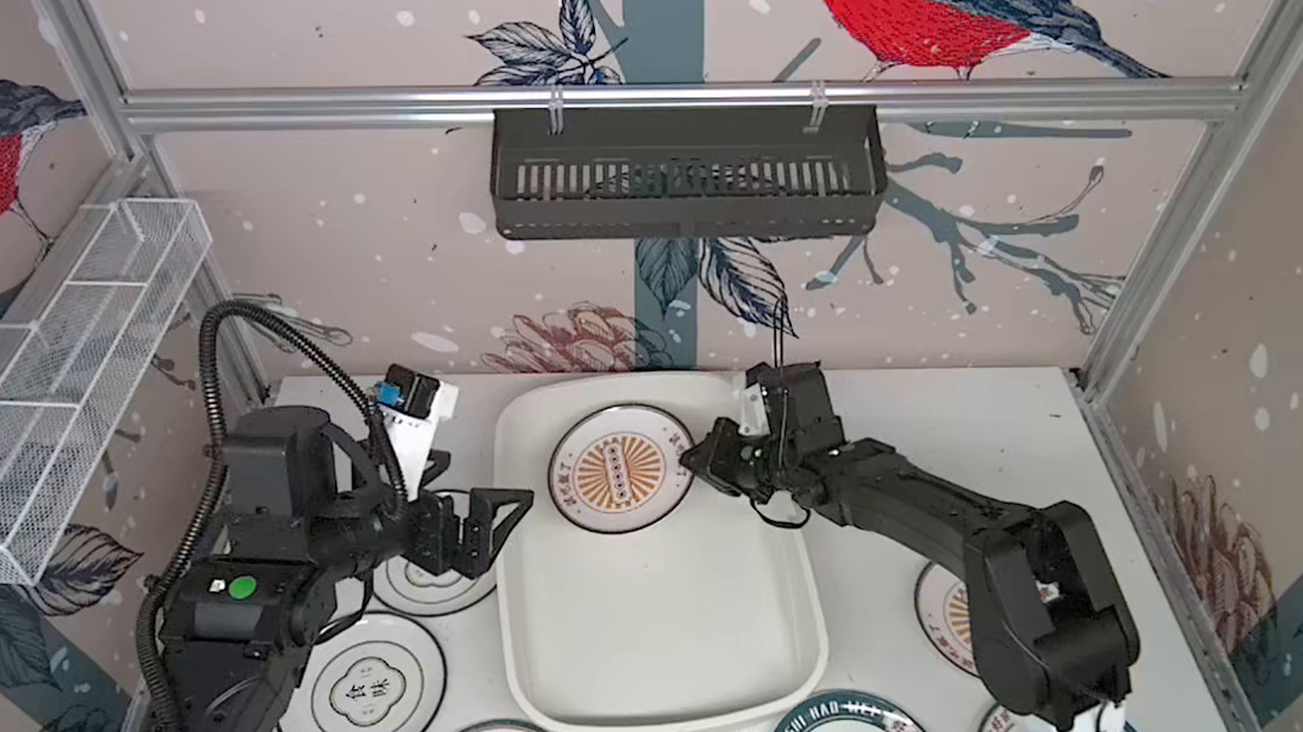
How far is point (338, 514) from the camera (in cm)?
61.2
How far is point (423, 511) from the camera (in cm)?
64.5
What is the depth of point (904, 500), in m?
0.72
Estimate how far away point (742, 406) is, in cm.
109.1
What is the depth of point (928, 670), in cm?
96.0
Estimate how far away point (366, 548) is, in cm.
61.6
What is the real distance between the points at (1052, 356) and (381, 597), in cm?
95.6
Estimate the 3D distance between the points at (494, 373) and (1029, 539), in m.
0.82
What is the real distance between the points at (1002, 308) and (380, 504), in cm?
91.3
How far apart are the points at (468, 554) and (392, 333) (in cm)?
64.8
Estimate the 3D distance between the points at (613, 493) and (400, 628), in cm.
28.4
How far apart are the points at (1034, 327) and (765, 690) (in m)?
0.66
